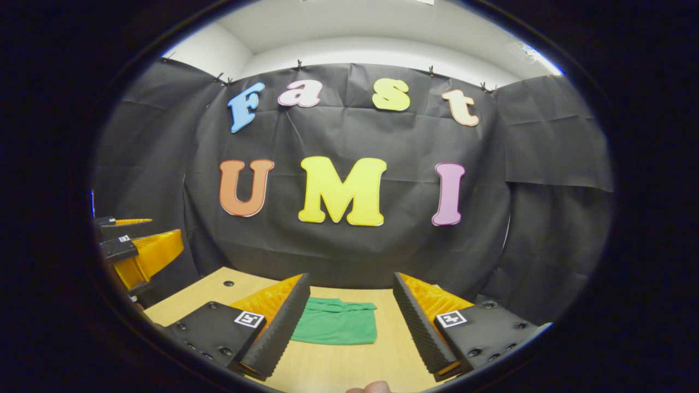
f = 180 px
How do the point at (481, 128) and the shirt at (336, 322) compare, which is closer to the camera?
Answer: shirt at (336, 322)
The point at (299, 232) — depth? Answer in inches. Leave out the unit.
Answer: 27.7
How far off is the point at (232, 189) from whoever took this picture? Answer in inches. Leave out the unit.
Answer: 27.5
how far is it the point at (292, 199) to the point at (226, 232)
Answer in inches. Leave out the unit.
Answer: 16.6
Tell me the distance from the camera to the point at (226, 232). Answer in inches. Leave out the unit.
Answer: 27.5
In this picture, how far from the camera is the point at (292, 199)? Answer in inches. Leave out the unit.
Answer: 27.9
